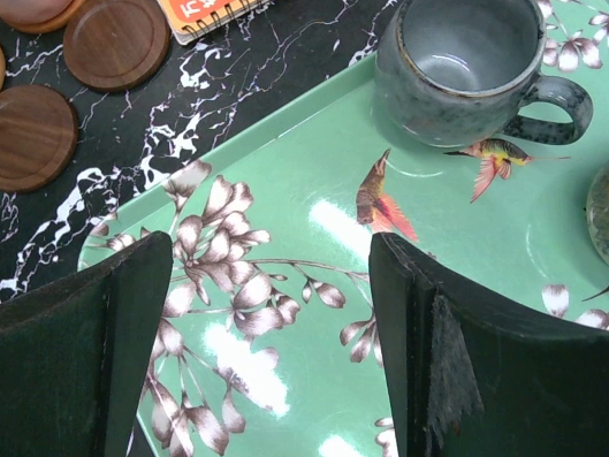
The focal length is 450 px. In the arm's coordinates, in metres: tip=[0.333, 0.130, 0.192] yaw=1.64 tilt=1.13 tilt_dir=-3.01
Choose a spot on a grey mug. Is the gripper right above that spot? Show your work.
Grey mug: at (461, 48)
Where the gripper would land: (306, 273)
Error right in the image ≈ 0.112 m
Error up in the image ≈ 0.152 m
Image right, in the arm's axes = (cos(yaw), sin(yaw)) = (cos(1.64), sin(1.64)) = (-0.069, 0.998)
Image up, in the arm's axes = (-sin(yaw), cos(yaw)) = (-0.998, -0.069)
Move = error right × image right + error up × image up = 0.112 × (-0.069, 0.998) + 0.152 × (-0.998, -0.069) = (-0.159, 0.101) m
Target = tip + move = (0.333, 0.130) + (-0.159, 0.101) = (0.174, 0.231) m
Distance to move = √((-0.159)² + 0.101²) = 0.188 m
Lined up (within 0.02 m)? 0.188 ≥ 0.02, so no
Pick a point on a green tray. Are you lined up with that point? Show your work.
Green tray: at (266, 367)
Where the gripper would land: (306, 273)
Error right in the image ≈ -0.027 m
Error up in the image ≈ -0.062 m
Image right, in the arm's axes = (cos(yaw), sin(yaw)) = (cos(1.64), sin(1.64)) = (-0.069, 0.998)
Image up, in the arm's axes = (-sin(yaw), cos(yaw)) = (-0.998, -0.069)
Move = error right × image right + error up × image up = -0.027 × (-0.069, 0.998) + (-0.062) × (-0.998, -0.069) = (0.064, -0.023) m
Target = tip + move = (0.333, 0.130) + (0.064, -0.023) = (0.397, 0.107) m
Distance to move = √(0.064² + (-0.023)²) = 0.068 m
Lined up (within 0.02 m)? 0.068 ≥ 0.02, so no
